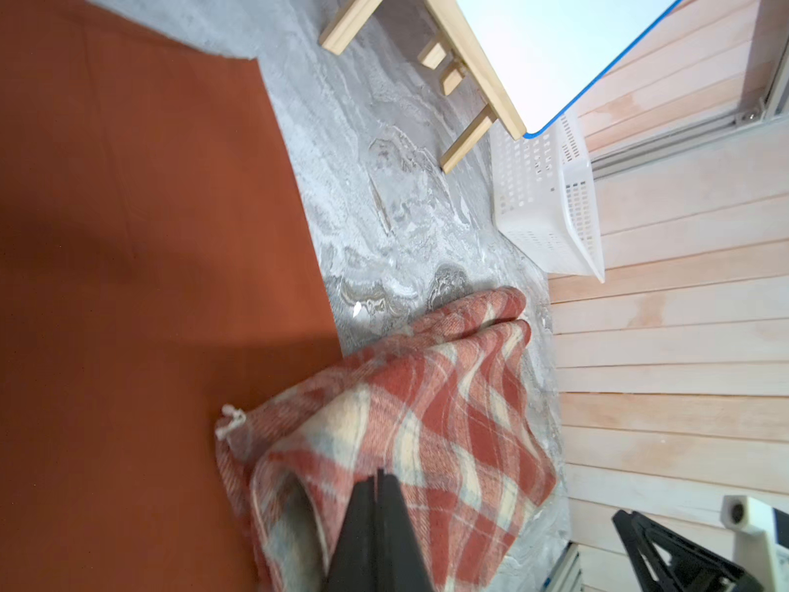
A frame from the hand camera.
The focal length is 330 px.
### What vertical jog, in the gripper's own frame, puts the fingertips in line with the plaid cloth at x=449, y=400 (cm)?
You'd move 10.4 centimeters down.

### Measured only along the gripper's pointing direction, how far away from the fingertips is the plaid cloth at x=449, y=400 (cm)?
Around 14.7 centimeters to go.

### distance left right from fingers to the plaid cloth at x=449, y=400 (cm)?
It's 6.0 centimeters right.

